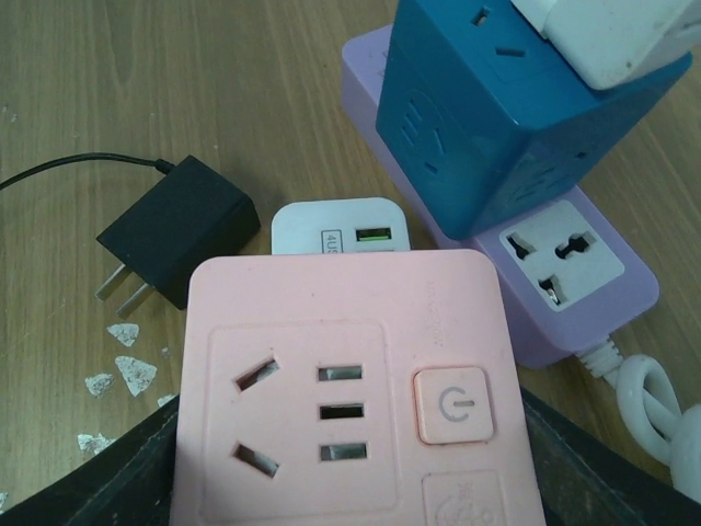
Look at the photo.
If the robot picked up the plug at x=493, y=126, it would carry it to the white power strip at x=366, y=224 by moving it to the left in the frame.
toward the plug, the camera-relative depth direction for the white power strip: closer
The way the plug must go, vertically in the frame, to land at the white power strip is down.
